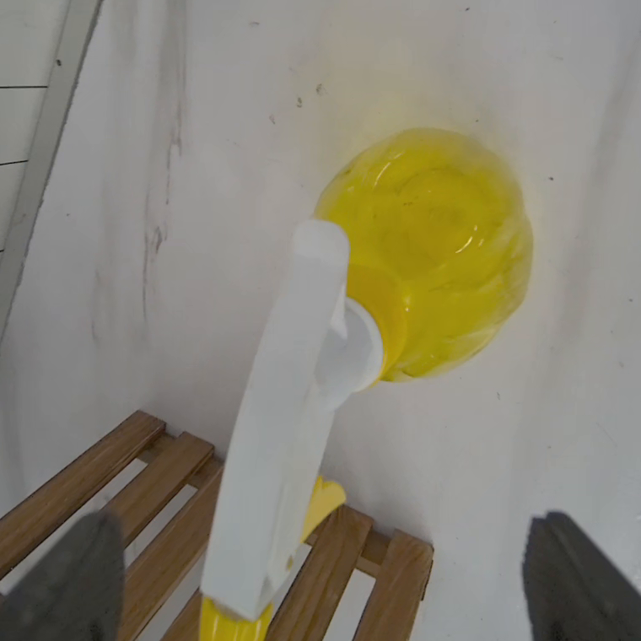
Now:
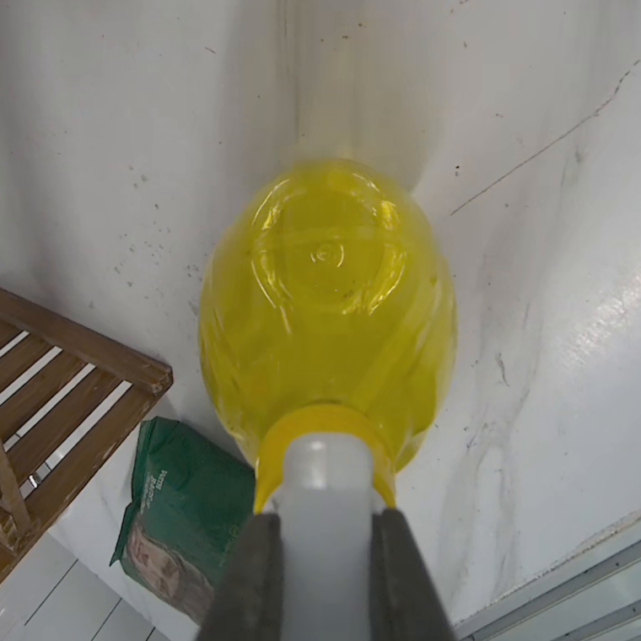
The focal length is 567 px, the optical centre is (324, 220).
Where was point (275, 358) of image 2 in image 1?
moved
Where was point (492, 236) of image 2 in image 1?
out of view
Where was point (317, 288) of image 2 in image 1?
moved
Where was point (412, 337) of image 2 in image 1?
moved
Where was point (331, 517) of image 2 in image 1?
moved
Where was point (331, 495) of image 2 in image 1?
moved
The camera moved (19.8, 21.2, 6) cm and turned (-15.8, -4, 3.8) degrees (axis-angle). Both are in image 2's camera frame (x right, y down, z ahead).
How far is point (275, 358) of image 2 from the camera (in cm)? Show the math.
Match in image 1: it moved, so can't triangulate
Depth by eye ≈ 13.0 cm
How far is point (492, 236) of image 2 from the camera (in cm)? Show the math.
Match in image 1: out of view, so can't triangulate
Depth by eye ≈ 27.0 cm
